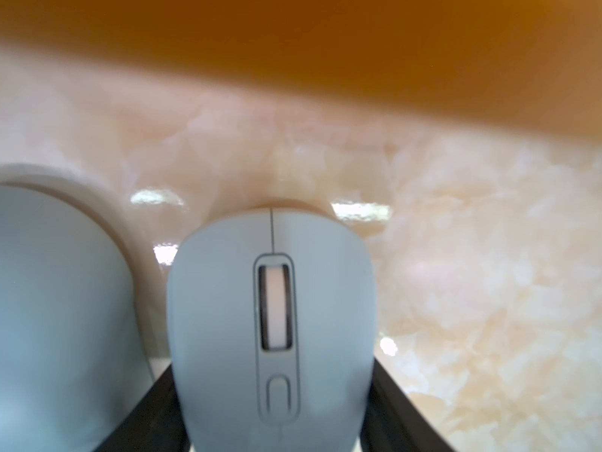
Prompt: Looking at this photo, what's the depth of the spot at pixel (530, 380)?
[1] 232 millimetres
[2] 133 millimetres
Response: [2]

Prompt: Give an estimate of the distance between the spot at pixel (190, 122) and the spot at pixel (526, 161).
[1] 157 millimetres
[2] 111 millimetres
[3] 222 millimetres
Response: [2]

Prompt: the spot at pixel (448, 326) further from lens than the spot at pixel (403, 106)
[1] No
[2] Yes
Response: [2]

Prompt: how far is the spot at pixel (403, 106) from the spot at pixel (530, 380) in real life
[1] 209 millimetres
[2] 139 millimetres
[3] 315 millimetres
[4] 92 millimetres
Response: [2]

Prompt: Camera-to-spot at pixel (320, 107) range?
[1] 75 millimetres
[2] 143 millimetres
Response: [1]

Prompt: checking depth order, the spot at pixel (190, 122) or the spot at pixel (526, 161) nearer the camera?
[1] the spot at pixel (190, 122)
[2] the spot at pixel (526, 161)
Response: [1]

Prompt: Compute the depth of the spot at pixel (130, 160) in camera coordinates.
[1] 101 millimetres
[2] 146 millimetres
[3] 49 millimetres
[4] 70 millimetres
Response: [4]

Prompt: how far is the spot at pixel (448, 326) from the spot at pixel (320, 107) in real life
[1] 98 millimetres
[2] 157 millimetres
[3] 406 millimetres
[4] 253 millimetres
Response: [1]

